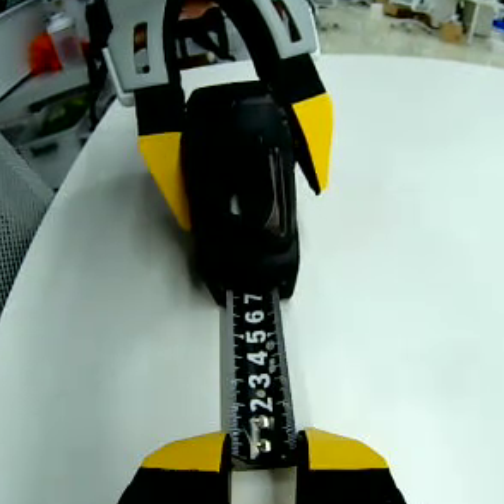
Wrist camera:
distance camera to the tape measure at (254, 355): 14.1 cm
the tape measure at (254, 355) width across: 2.4 cm
